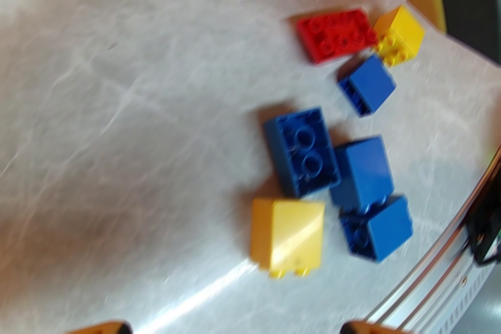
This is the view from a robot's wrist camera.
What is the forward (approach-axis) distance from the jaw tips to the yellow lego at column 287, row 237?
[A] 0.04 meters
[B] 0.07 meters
B
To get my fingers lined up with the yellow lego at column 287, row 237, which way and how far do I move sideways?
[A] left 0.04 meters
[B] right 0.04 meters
B
